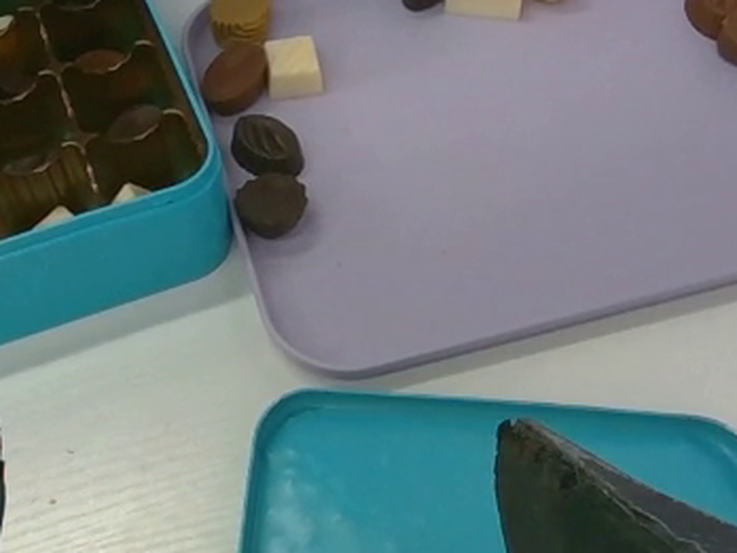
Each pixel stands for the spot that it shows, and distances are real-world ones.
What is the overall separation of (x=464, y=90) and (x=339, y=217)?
94 mm

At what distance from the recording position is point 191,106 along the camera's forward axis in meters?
0.357

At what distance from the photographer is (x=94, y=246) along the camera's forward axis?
1.117 ft

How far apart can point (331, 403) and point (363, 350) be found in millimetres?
27

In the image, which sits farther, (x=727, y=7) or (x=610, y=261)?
(x=727, y=7)

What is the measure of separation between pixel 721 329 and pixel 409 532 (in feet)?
0.501

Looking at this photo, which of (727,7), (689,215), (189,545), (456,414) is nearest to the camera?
(189,545)

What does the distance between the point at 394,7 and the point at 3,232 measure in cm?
22.7

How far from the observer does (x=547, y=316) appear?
0.378 meters

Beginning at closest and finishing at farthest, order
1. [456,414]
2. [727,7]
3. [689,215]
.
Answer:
[456,414]
[689,215]
[727,7]

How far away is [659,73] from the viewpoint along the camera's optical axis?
1.484 feet

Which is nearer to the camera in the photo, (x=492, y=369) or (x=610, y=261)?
(x=492, y=369)

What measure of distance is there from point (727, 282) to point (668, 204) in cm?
4.3

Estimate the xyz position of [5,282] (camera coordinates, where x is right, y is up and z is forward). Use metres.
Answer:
(-0.138, -0.002, 0.335)

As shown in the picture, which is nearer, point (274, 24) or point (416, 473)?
point (416, 473)

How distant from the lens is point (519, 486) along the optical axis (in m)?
0.137

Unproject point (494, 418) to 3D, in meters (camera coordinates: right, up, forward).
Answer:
(0.047, -0.054, 0.352)

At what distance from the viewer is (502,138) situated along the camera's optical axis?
428 millimetres

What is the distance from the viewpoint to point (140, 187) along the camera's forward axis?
37.8 centimetres

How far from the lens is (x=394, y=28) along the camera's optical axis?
46.4cm

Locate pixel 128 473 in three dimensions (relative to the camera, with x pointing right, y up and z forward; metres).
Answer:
(-0.091, -0.074, 0.335)

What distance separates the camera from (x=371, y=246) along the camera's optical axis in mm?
393

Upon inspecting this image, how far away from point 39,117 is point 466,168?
18.9 cm
